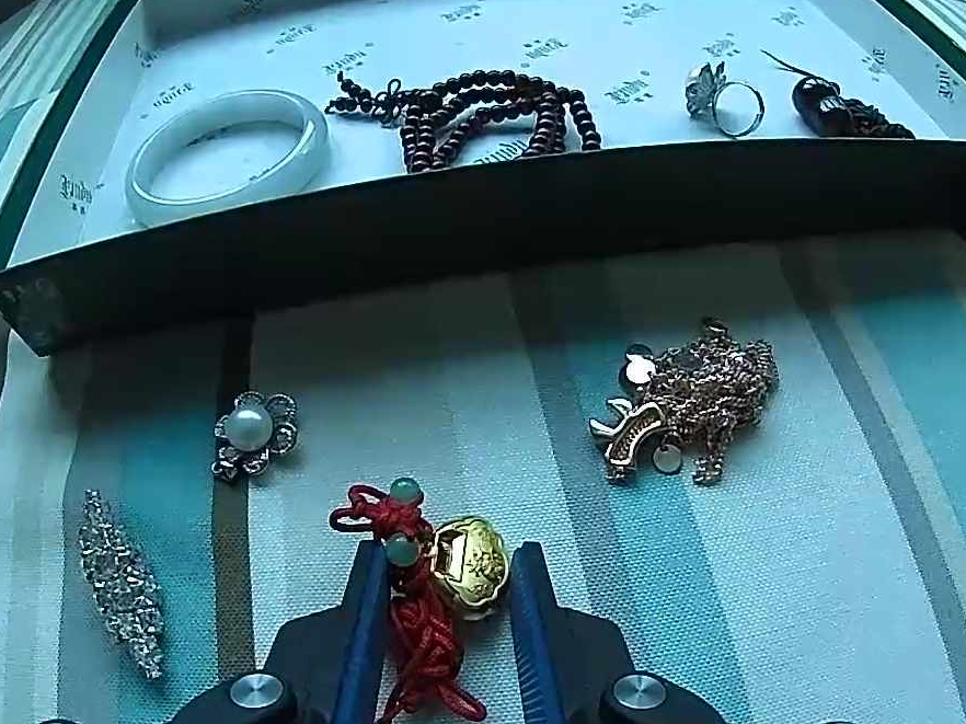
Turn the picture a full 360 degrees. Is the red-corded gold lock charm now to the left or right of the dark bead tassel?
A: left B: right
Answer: A
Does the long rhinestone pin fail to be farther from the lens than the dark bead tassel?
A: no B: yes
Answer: B
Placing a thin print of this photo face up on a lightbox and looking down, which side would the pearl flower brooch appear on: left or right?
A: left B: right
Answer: A
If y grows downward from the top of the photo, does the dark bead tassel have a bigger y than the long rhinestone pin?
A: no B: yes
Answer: A
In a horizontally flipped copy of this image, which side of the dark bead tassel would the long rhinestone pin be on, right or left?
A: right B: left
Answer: A
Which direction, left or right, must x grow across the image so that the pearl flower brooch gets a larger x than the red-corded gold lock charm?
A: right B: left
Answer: B
